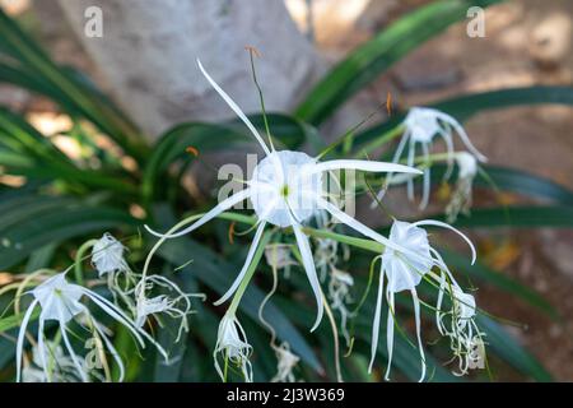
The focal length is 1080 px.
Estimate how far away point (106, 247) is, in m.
0.84
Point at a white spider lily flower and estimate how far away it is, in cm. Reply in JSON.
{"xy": [285, 198], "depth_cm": 74.7}
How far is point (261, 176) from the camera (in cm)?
74.2
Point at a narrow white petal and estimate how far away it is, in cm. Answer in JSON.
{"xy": [310, 269], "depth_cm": 75.8}
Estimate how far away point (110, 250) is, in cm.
84.8
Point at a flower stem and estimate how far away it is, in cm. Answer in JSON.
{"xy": [248, 273], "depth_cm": 78.4}
